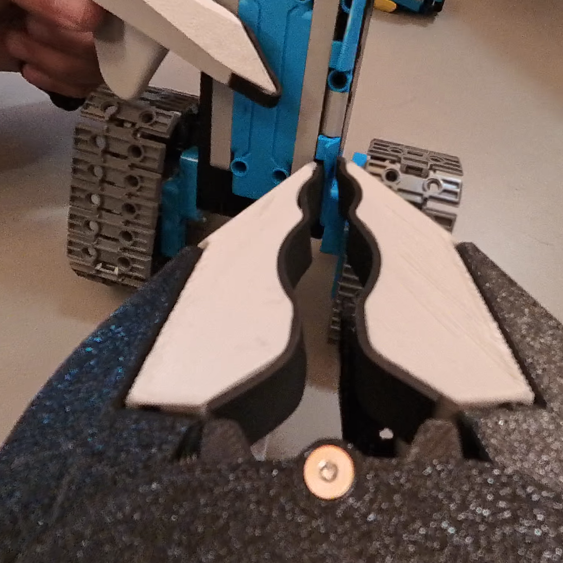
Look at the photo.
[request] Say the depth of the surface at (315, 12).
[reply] I'd say 4.5 inches.
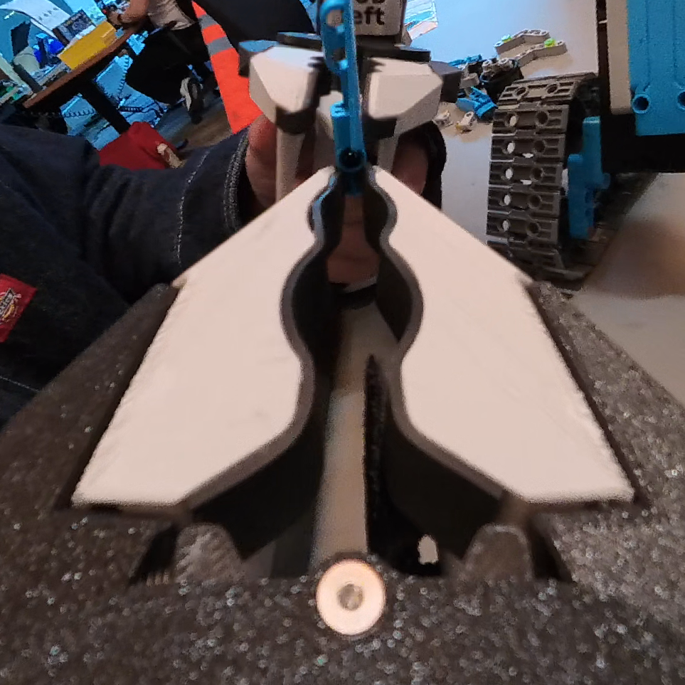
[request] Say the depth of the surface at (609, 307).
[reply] I'd say 10.0 inches.
